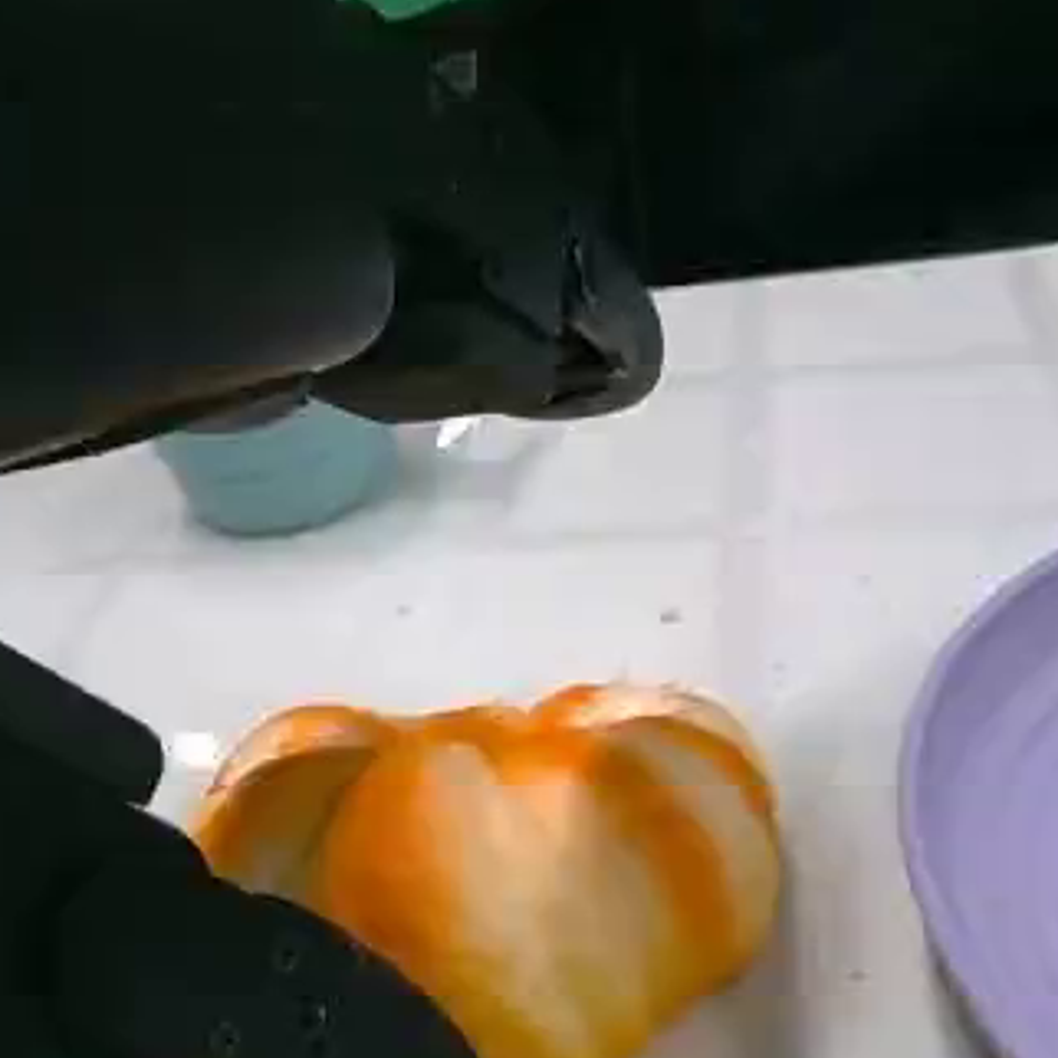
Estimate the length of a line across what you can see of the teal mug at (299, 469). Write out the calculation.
True span ≈ 6.9 cm
Opposite edges: (182, 491), (402, 451)
Apparent span = √((402 − 182)² + (491 − 451)²) = 224 px
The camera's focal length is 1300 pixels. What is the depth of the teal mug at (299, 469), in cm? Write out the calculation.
Depth = focal length × true span / apparent span = 1300 × 6.9 / 224 = 40.0 cm
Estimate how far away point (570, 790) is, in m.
0.197
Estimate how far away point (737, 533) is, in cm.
33.4
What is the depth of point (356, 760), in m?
0.211
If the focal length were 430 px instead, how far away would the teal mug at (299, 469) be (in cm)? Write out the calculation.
Depth = focal length × true span / apparent span = 430 × 6.9 / 224 = 13.2 cm
